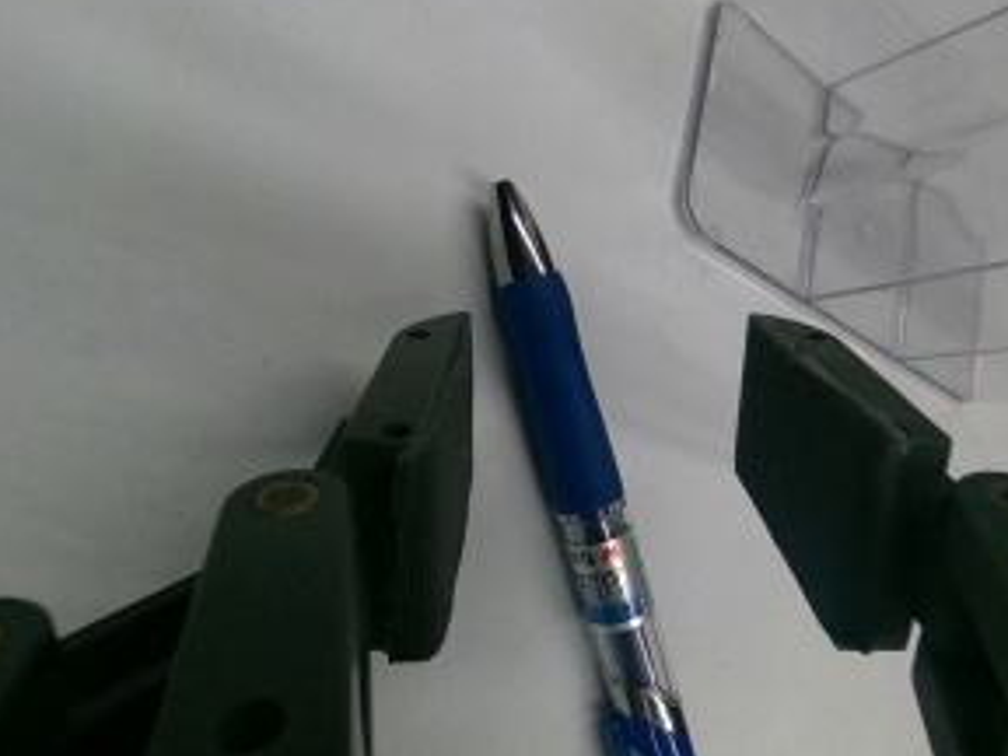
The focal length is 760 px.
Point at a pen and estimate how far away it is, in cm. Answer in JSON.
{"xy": [558, 390], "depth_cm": 12.2}
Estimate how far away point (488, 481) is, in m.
0.124
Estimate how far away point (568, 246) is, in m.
0.137
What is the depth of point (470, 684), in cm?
11.9
